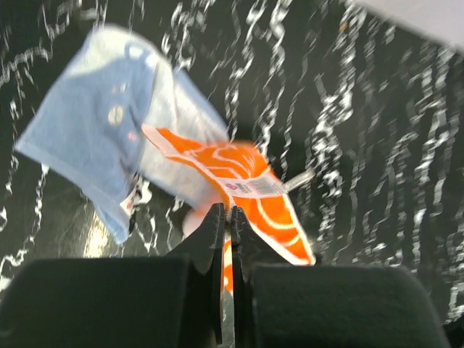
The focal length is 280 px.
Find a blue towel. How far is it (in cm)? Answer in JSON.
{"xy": [118, 86], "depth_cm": 36.6}
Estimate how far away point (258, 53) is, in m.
0.45
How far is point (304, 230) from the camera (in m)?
0.45
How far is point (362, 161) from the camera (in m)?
0.49
